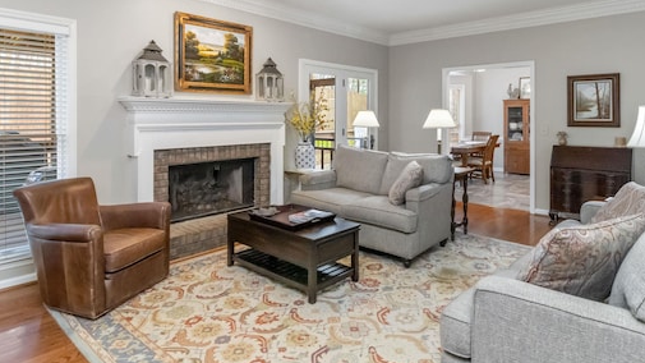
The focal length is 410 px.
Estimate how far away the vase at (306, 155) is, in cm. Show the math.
Opposite edges: (305, 141), (305, 169)
True size ≈ 37.4 cm
Size in the image = 169 − 141 = 28 px
Depth = focal length × true size ÷ size in the image = 410 × 37.4 ÷ 28 = 547.6 cm
